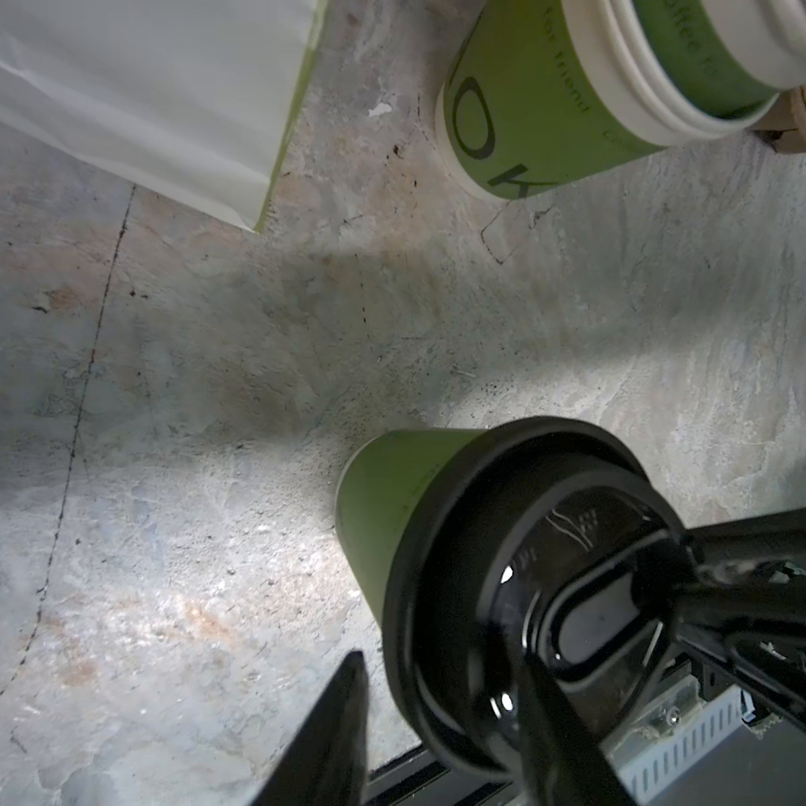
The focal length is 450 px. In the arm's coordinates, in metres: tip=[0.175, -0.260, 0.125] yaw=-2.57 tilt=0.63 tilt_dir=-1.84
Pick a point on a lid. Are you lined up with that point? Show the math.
Lid: at (504, 531)
Where the gripper would land if lowered vertically: (443, 667)
Gap right in the picture ≈ 0.014 m
Gap up in the picture ≈ 0.025 m
Picture right, in the arm's axes = (cos(yaw), sin(yaw)) = (cos(-2.57), sin(-2.57)) = (-0.841, -0.541)
Picture up, in the arm's axes = (-sin(yaw), cos(yaw)) = (0.541, -0.841)
Move = gap right * picture right + gap up * picture up = 0.014 * (-0.841, -0.541) + 0.025 * (0.541, -0.841) = (0.002, -0.029) m
New position = tip + move = (0.175, -0.260) + (0.002, -0.029) = (0.177, -0.289) m
Distance to move = sqrt(0.002^2 + (-0.029)^2) = 0.029 m
Lined up (within 0.02 m)? 0.029 >= 0.02, so no
